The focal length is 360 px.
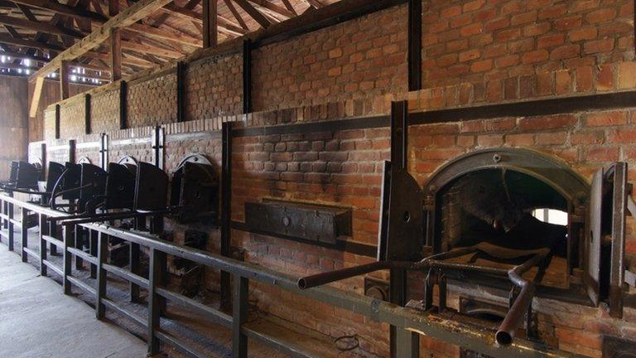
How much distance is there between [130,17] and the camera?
4797mm

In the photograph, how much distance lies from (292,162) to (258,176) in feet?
1.44

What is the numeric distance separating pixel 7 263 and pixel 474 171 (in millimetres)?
5669

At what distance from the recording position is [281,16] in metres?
6.66

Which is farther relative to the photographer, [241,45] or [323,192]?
[241,45]

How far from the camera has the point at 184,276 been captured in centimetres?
360

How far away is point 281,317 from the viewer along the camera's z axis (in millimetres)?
3078

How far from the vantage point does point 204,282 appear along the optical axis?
150 inches

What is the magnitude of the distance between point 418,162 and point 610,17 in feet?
3.75

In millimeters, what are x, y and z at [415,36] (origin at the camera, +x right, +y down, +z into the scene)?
(628, -916, 2311)

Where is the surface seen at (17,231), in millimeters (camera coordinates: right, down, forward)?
(-5721, 1002, 6824)

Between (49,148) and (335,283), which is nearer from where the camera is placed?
(335,283)

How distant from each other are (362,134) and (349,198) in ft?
1.52

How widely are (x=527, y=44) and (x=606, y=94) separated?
0.50 meters

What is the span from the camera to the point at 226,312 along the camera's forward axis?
11.1 ft

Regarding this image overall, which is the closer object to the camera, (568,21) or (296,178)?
(568,21)

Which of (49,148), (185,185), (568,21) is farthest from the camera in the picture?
(49,148)

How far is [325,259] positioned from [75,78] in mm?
12148

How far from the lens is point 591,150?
1.66m

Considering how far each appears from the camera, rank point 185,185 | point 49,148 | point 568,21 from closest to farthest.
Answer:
point 568,21
point 185,185
point 49,148

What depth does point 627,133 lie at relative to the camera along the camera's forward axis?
5.16 feet

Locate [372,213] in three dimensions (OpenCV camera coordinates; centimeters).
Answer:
(37, 23, 243)

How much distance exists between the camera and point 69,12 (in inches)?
246
